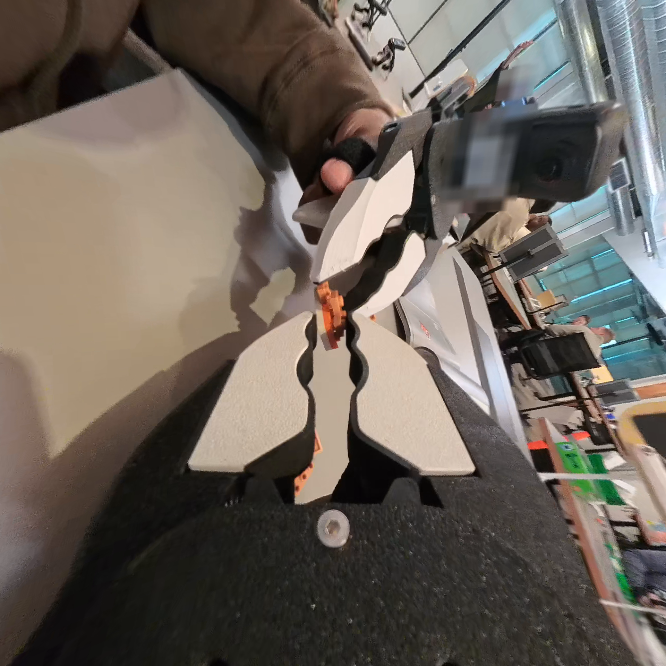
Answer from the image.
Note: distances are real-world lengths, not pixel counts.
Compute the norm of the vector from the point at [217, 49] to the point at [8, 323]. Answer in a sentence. The direct distance between the point at [217, 49] and the point at [8, 323] works out to 248 millimeters.
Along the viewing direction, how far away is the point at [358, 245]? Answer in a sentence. Along the camera's viewing axis, the point at [358, 245] is 135 millimeters out.
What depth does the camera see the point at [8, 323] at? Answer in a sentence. Seen from the camera, the point at [8, 323] lies at a depth of 108 millimeters.
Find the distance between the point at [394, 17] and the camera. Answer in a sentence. The camera is separated from the point at [394, 17] by 4404 millimeters.
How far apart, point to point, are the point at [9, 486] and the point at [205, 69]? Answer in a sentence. The distance from the point at [9, 486] to the point at [205, 69] is 303 millimeters.
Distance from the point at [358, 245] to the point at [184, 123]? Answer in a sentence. The point at [184, 123] and the point at [358, 245] sit about 191 millimeters from each other.
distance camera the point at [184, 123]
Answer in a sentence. Seen from the camera, the point at [184, 123] lies at a depth of 215 millimeters.
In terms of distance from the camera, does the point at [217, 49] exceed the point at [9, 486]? Yes.
